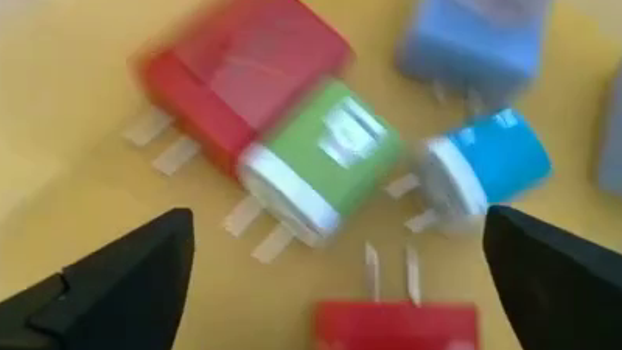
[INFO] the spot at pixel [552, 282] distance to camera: 8 cm
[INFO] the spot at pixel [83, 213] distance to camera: 16 cm
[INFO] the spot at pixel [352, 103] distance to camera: 15 cm
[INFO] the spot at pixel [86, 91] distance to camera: 17 cm
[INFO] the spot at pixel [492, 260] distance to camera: 11 cm
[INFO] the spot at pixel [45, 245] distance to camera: 16 cm
